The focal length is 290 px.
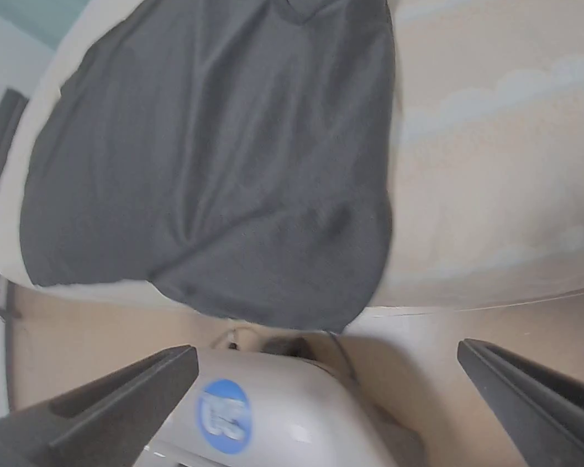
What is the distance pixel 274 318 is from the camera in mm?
165

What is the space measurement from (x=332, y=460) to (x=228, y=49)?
0.396 metres

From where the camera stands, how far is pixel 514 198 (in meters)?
0.098

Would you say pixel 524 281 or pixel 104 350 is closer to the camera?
pixel 524 281

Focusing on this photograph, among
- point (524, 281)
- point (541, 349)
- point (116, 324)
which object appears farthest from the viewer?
point (116, 324)

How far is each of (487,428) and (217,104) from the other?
0.606m

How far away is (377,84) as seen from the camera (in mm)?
125

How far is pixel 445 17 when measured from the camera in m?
0.118

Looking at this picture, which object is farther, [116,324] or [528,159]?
[116,324]

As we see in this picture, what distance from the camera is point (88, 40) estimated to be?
1.802 ft

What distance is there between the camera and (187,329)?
736 millimetres

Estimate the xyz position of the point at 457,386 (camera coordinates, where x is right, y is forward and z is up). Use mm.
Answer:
(278, 421, -273)

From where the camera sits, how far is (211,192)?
16.4cm

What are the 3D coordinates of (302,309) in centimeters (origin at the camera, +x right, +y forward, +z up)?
(0.5, 15.0, -4.0)

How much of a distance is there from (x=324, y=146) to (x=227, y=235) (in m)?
0.067

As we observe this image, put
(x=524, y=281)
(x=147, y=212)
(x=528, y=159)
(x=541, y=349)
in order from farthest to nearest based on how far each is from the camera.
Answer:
(x=541, y=349) > (x=147, y=212) > (x=524, y=281) > (x=528, y=159)

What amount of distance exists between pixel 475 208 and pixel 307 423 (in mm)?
290

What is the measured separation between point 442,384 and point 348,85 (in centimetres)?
51.2

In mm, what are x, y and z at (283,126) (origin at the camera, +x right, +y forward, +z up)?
(-5, 149, 58)

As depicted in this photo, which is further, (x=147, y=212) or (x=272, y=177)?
(x=147, y=212)

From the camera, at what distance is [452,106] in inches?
4.33

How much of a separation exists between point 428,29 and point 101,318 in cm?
127.3

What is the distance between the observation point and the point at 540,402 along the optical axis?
0.157 feet
